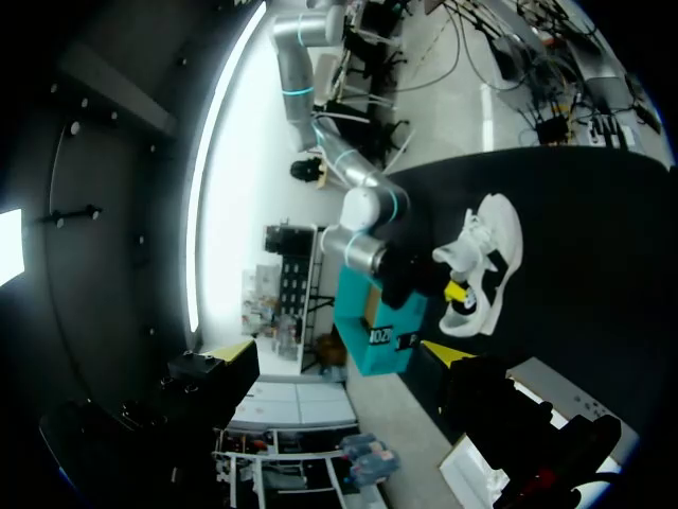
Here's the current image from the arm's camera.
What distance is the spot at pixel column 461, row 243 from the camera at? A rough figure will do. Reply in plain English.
I'd estimate 1 ft.

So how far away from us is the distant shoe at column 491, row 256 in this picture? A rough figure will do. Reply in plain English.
Maybe 1 ft.

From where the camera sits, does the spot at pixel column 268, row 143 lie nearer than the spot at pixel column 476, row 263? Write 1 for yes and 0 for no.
0

